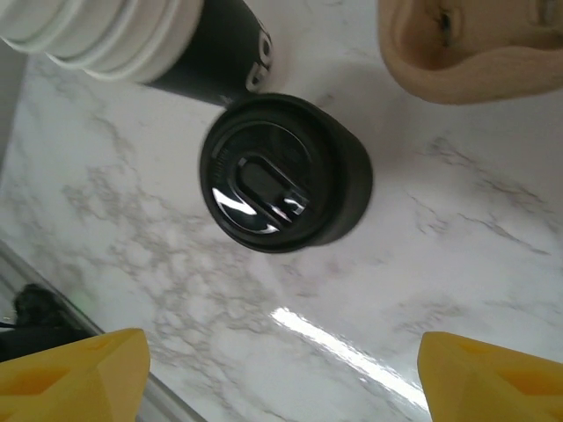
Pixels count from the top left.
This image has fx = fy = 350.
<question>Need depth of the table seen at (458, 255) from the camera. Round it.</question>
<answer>20 cm.</answer>
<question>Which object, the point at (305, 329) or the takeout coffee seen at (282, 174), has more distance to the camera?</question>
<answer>The point at (305, 329).</answer>
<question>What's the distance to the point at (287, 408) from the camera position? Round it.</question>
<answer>25 cm.</answer>
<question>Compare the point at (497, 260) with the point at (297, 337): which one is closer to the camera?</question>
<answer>The point at (497, 260).</answer>
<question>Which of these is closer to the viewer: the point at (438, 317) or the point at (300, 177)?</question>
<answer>The point at (300, 177).</answer>
